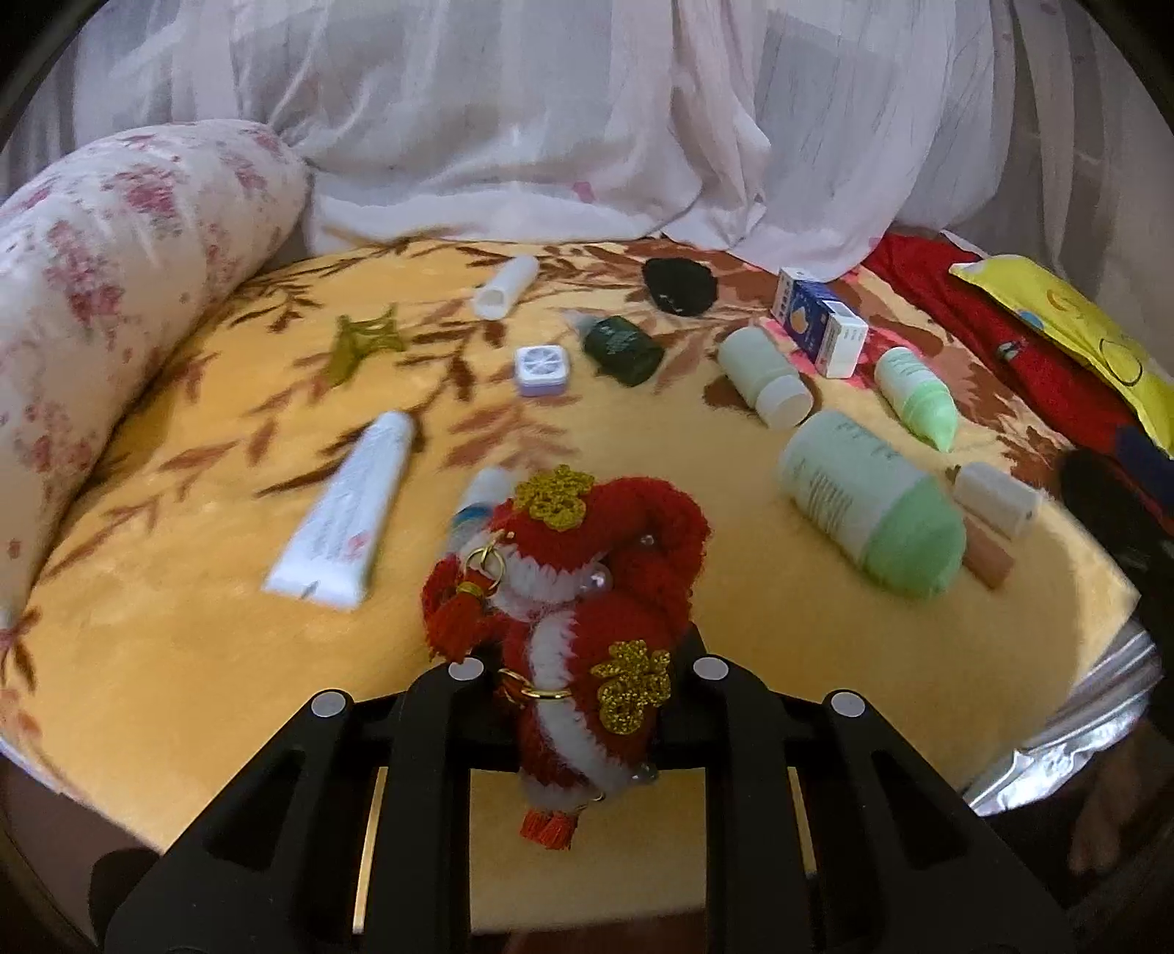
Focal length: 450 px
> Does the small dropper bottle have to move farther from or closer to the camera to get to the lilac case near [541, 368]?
farther
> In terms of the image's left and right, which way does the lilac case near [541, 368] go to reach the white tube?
left
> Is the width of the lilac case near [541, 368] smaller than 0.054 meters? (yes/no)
yes
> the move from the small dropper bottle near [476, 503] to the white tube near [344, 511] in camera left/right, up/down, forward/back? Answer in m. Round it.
left: 0.06 meters, down: 0.00 meters, forward: 0.00 meters
